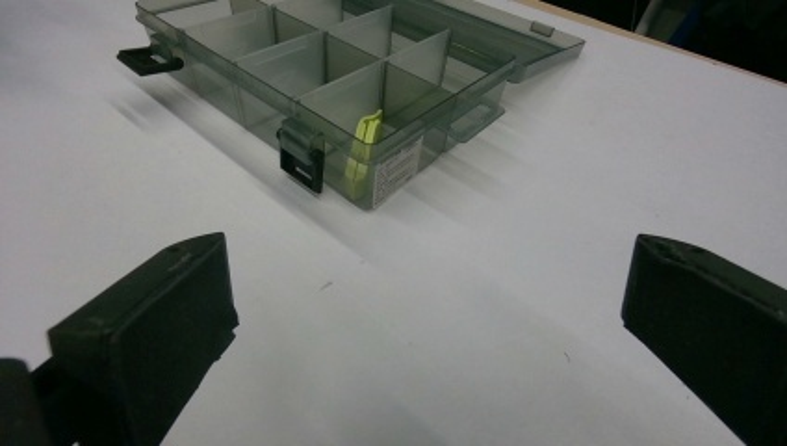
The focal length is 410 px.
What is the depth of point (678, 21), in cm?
127.2
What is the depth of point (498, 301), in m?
0.169
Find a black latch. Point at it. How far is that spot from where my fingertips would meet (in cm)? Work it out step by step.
Where the fingertips would meet: pixel (424, 246), depth: about 11.2 cm
Black latch: pixel (301, 144), depth: about 18.2 cm
Ahead = object depth - fingertip depth = 18.2 - 11.2 = 7.0 cm
Right of the fingertips: about -5.0 cm
Down from the fingertips: about -4.2 cm
Straight-line distance = sqrt(ahead^2 + right^2 + down^2) = sqrt(7.0^2 + (-5.0)^2 + (-4.2)^2) = 9.6 cm
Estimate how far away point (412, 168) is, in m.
0.206
